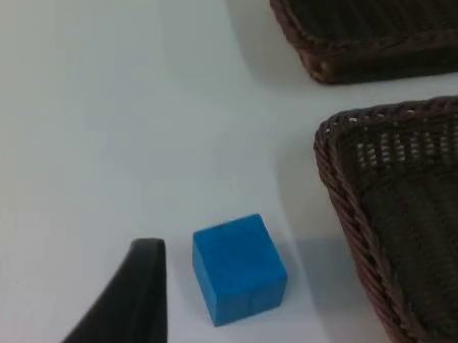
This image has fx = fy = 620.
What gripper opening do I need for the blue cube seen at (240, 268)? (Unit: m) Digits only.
0.059
